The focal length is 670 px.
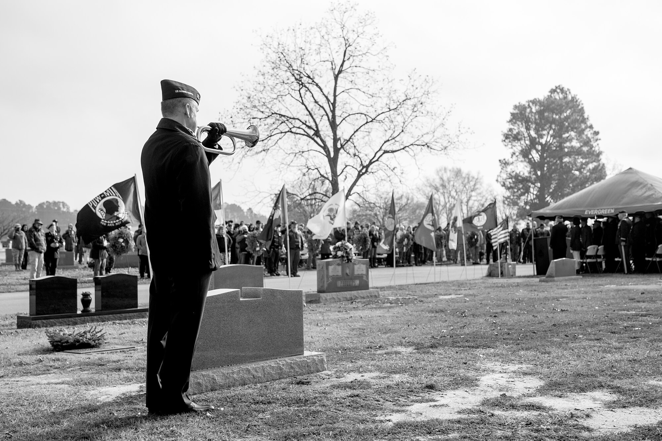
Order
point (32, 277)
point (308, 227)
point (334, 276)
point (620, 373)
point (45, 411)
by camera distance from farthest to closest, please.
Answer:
point (32, 277), point (308, 227), point (334, 276), point (620, 373), point (45, 411)

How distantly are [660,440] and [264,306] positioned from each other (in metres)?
3.55

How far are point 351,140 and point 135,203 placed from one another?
2451 centimetres

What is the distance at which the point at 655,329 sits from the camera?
9.33m

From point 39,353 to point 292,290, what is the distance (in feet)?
13.3

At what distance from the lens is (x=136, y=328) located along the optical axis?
1145cm

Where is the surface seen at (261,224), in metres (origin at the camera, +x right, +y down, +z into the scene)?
(-2.88, 0.18, 27.52)

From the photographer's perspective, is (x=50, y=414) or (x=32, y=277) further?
(x=32, y=277)

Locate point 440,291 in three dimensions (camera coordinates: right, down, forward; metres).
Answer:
(2.92, 1.89, 17.75)

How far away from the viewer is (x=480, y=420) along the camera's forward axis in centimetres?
479

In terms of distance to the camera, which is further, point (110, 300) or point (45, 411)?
point (110, 300)

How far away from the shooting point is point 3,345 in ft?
31.4

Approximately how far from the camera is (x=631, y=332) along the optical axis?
9.09 metres

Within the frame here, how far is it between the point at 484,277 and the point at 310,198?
16.8m

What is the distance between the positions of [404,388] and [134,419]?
233 centimetres

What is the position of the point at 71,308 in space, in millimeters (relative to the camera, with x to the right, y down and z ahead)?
(-4795, 1622, 12305)

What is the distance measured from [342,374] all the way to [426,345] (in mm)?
2097

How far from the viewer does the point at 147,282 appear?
22.5 m

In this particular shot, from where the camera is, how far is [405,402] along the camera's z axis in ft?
17.8

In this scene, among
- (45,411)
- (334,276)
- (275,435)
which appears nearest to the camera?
(275,435)

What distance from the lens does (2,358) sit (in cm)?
830

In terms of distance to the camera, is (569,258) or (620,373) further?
(569,258)

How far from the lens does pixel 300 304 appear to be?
6.77m
